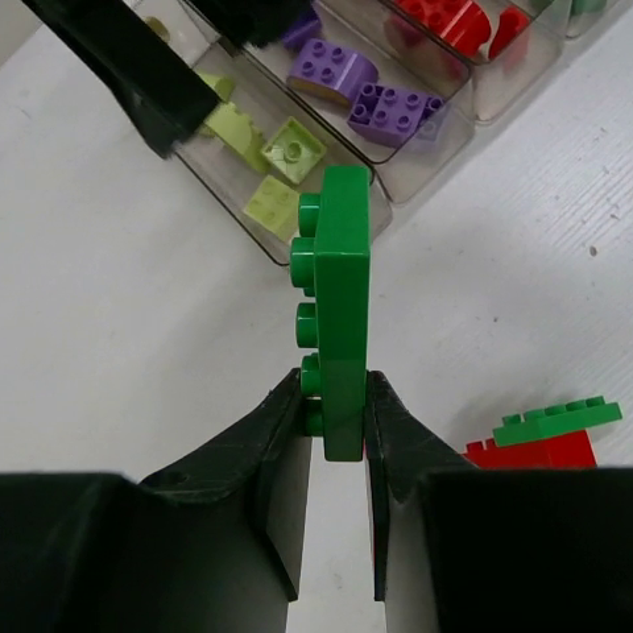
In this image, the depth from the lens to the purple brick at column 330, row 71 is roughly 14 in.
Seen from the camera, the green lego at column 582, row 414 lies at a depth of 10 in.
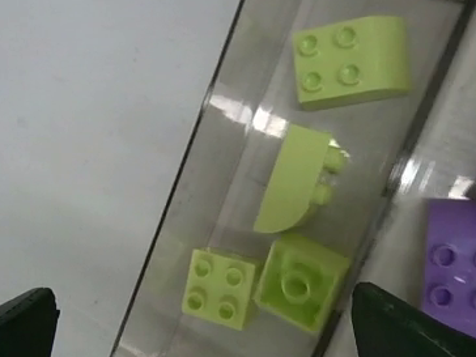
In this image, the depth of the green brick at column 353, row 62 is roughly 8 in.
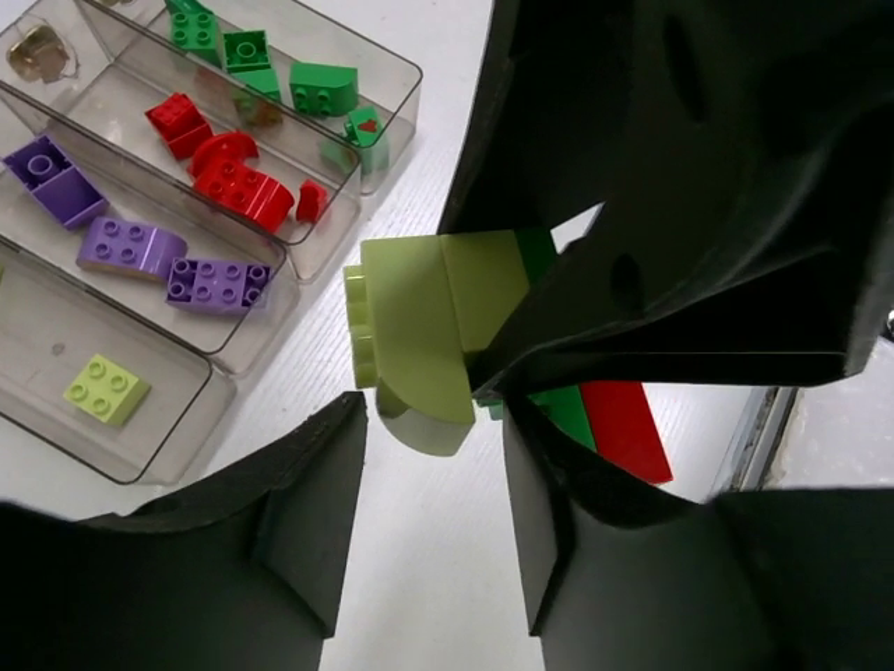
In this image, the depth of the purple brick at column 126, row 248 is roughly 14 in.
